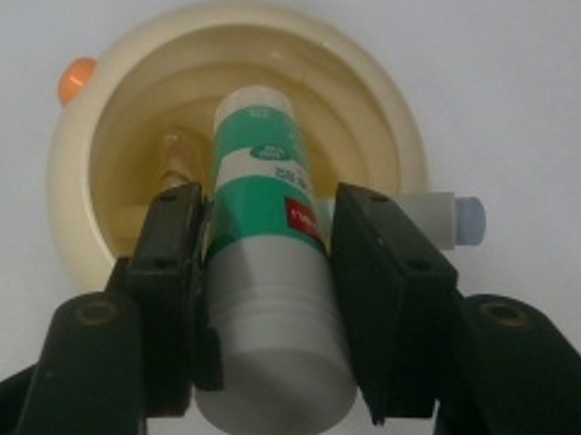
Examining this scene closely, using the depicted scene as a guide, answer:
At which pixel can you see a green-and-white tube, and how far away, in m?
(261,239), 0.092 m

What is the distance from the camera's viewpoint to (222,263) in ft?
0.30

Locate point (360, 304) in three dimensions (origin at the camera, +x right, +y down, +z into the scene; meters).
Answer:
(0.011, 0.014, 0.085)

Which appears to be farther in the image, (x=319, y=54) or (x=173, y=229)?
(x=319, y=54)

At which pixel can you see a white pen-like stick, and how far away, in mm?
(436, 217), 99 mm

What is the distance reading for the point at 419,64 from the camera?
0.827ft

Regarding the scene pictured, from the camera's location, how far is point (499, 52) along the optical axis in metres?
0.26

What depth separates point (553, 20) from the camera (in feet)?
0.88

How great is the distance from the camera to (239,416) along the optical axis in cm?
8.5

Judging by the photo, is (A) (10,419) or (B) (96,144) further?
(B) (96,144)

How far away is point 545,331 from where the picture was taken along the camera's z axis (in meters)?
0.07

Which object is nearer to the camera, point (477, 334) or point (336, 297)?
point (477, 334)

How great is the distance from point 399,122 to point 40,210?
0.496 ft

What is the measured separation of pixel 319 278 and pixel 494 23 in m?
0.22

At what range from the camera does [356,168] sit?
0.16 meters

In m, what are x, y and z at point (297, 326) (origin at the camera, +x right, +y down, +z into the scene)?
(0.001, 0.017, 0.083)

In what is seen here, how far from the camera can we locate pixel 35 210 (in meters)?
0.21

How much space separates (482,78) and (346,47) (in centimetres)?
14.0

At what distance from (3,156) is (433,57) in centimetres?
19.9
